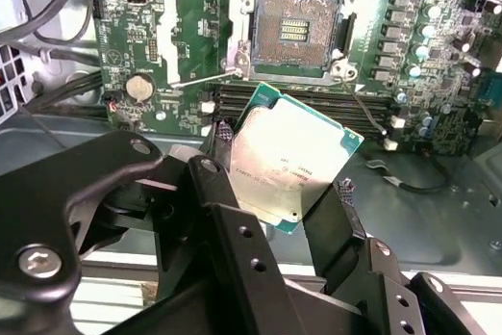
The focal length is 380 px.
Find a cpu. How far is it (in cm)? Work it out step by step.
Location: (293, 163)
Edge pixels: (235, 135), (327, 187)
Apparent size = √((327 - 235)² + (187 - 135)²) = 106 px
True size ≈ 4.3 cm
Distance = focal length · true size / apparent size = 380 · 4.3 / 106 = 15.4 cm
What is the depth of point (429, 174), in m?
0.301
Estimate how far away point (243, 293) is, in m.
0.072
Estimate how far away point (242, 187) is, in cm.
15.2
